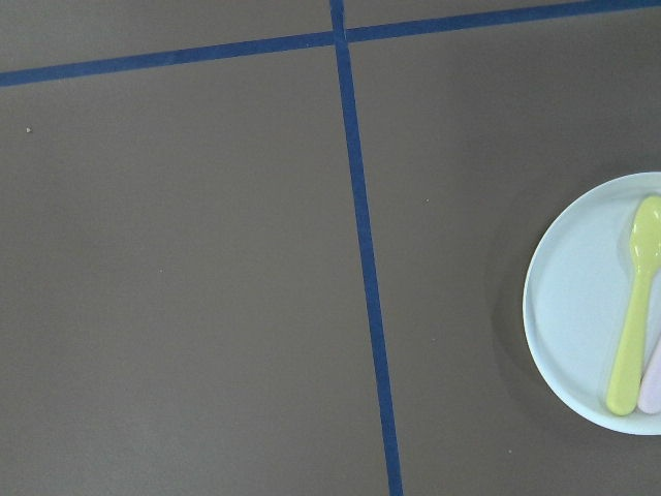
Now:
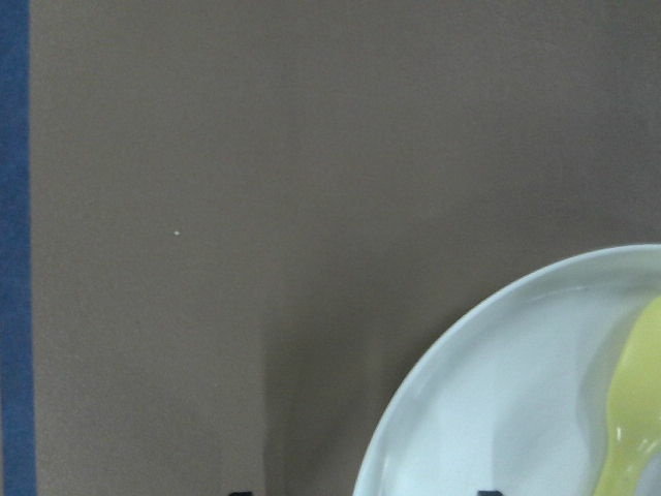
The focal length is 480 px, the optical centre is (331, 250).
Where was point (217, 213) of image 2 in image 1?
[442, 189]
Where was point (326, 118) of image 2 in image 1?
[484, 141]
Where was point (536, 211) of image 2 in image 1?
[584, 168]
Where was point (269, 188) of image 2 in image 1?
[463, 175]
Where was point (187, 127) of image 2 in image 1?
[426, 155]
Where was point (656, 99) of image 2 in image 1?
[634, 108]
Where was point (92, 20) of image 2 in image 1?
[382, 116]
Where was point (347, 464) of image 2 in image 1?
[513, 294]
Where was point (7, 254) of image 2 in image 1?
[359, 219]
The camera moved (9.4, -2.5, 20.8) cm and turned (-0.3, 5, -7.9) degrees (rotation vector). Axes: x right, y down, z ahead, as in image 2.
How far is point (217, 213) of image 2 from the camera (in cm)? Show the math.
In image 1: (442, 189)
Lens distortion: small
With the camera's turn undone = (442, 189) rotated by (0.3, -5, 7.9) degrees = (406, 200)
Shift in x = 406 − 217 = 189 px
Pixels from centre = 406 − 331 = 75 px
Depth = (focal length × move right − pixels from centre × move ahead) / shift = (480 × 9.4 − 75 × 20.8) / 189 = (4512 − 1560) / 189 = 2952 / 189 = 15.6 cm
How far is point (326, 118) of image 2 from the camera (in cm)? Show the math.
In image 1: (484, 141)
Lens distortion: small
With the camera's turn undone = (484, 141) rotated by (0.3, -5, 7.9) degrees = (452, 160)
Shift in x = 452 − 326 = 126 px
Pixels from centre = 452 − 331 = 121 px
Depth = (focal length × move right − pixels from centre × move ahead) / shift = (480 × 9.4 − 121 × 20.8) / 126 = (4512 − 2516.8) / 126 = 1995.2 / 126 = 15.8 cm
